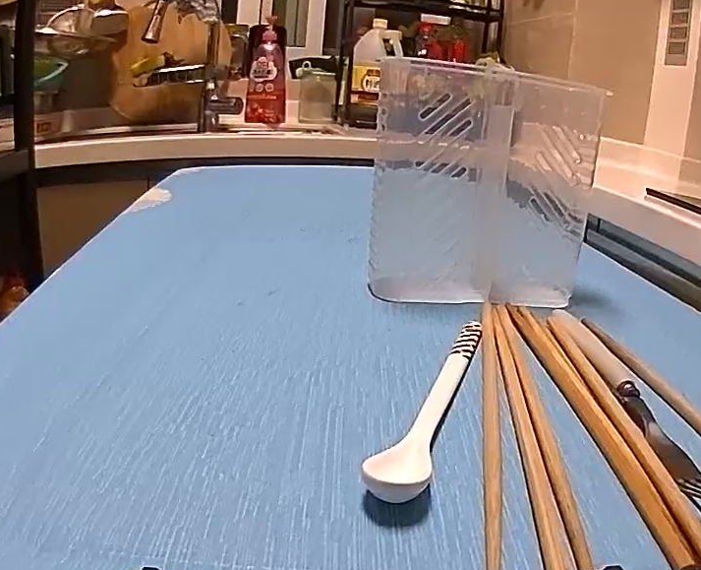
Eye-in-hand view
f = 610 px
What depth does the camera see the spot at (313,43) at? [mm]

Roughly 1621 mm.

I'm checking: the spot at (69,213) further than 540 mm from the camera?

Yep.

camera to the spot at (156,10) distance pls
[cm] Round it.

Roughly 119 cm.

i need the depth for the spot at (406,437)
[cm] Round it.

Roughly 22 cm.

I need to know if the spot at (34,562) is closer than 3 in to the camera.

Nope.

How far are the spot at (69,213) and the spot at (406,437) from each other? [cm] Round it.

Roughly 97 cm.

